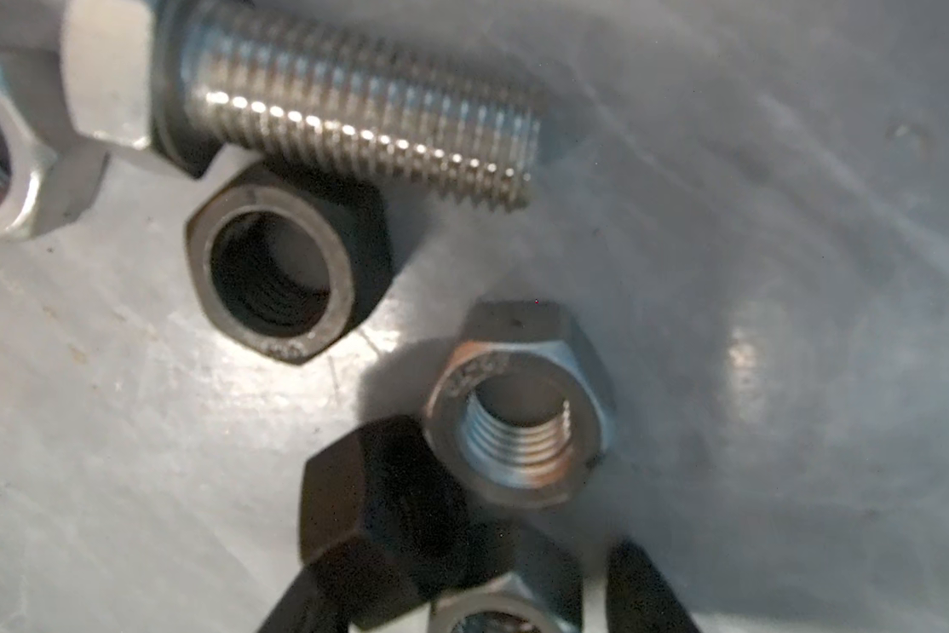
If the gripper were to line up with the black nut at (376,522), would it shift left or right? Tell me briefly. -> Going by the photo, left.
In 3D, how far are the fingertips from the black nuts at (359,248) in cm? Tell me briefly. -> Around 5.8 cm to the black nuts at (359,248).
From the wrist camera view, how far is the silver bolt at (350,107) from the fingertips in cm? Tell me briefly. -> 7.3 cm, roughly.
